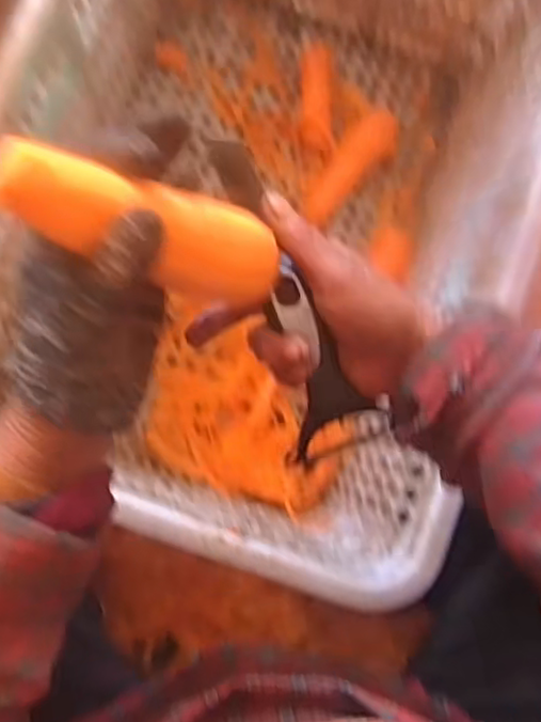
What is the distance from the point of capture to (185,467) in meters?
0.783

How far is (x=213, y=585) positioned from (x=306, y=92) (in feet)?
1.852

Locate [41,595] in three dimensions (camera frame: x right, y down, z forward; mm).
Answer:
(-102, 102, 317)

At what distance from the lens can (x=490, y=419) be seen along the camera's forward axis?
1.180ft

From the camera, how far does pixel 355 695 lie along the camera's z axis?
16.78 inches

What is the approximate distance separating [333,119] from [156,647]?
63.3 centimetres

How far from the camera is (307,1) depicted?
0.840 m

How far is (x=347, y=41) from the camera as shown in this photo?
34.09 inches

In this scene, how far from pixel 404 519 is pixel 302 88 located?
513 mm

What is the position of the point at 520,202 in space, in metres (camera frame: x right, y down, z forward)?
(0.195, -0.126, 0.569)

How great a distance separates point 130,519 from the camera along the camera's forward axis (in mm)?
480

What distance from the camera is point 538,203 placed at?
55.3 cm

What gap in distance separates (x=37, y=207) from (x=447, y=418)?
0.225 metres

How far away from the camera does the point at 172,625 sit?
792mm

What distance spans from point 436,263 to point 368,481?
217 millimetres

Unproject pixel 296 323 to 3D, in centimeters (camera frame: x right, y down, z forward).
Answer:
(1.3, -2.2, 39.5)

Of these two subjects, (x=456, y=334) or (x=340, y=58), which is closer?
(x=456, y=334)

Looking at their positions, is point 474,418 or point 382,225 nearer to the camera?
point 474,418

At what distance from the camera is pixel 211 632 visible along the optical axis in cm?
78.8

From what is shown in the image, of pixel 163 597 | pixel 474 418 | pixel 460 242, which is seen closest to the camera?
pixel 474 418

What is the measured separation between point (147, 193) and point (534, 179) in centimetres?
37.5

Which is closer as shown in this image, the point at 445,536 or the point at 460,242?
the point at 445,536

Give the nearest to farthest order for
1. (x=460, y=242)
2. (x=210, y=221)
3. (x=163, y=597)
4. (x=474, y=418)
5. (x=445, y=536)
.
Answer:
(x=210, y=221) < (x=474, y=418) < (x=445, y=536) < (x=460, y=242) < (x=163, y=597)
